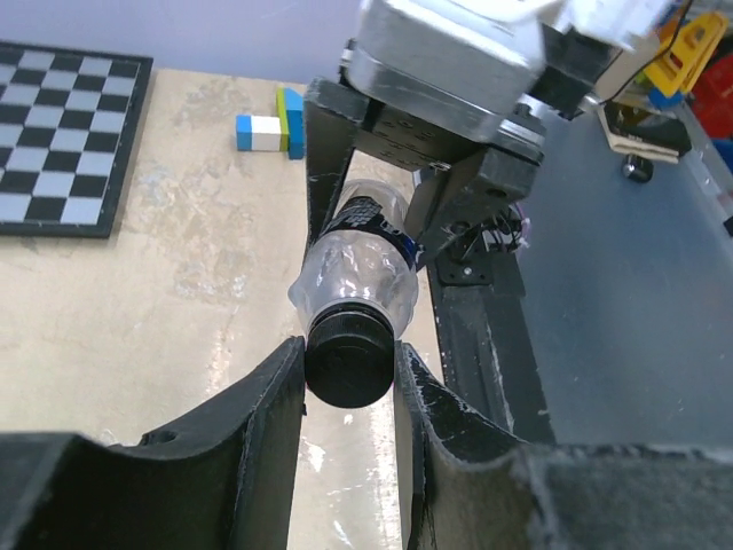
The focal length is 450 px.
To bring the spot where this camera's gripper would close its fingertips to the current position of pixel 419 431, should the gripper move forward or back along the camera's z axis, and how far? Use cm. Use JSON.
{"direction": "back", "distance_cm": 6.8}

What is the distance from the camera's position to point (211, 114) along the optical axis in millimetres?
629

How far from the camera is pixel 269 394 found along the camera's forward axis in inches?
3.83

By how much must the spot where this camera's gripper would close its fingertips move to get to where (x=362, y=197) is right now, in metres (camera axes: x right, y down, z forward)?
(0.003, -0.063, 0.063)

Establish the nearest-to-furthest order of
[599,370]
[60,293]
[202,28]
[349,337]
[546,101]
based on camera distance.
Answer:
1. [546,101]
2. [349,337]
3. [60,293]
4. [599,370]
5. [202,28]

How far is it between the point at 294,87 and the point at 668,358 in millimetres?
651

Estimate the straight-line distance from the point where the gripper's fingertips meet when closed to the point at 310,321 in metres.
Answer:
0.022

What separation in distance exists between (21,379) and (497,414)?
1.536 ft

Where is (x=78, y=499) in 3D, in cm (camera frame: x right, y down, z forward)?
(-2.5, 1.9, 3.8)

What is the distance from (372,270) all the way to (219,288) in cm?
36.8

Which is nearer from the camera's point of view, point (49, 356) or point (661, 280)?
point (49, 356)

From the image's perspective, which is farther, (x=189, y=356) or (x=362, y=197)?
(x=189, y=356)

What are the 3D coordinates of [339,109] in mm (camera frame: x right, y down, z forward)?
(-12, -57, 151)

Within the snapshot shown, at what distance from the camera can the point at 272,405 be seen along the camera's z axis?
0.095m

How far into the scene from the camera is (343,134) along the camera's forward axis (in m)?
0.164

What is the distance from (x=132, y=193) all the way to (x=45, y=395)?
0.248 metres

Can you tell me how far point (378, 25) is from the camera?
0.097 meters

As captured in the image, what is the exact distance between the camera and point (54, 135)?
0.535 meters

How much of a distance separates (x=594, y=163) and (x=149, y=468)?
81.1cm

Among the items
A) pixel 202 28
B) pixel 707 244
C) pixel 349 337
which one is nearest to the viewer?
pixel 349 337

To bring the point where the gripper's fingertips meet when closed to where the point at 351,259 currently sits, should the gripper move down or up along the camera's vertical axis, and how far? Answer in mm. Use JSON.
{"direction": "up", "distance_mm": 32}

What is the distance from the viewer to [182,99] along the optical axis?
634mm

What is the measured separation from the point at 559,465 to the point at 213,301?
0.491 meters

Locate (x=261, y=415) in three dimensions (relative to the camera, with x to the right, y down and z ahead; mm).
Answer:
(-22, 27, 87)

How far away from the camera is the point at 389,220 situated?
0.657ft

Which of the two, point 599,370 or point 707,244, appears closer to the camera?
point 599,370

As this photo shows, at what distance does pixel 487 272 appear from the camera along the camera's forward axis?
564 millimetres
